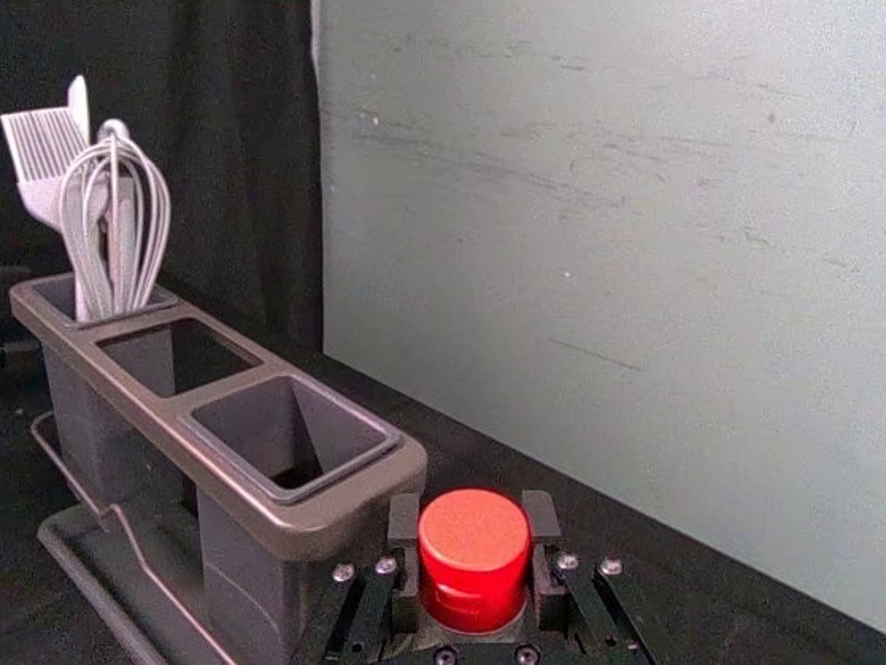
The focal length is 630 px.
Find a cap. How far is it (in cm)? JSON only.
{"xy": [472, 545], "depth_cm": 13.7}
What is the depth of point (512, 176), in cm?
79.2
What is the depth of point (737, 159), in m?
0.63
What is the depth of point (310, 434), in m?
0.25
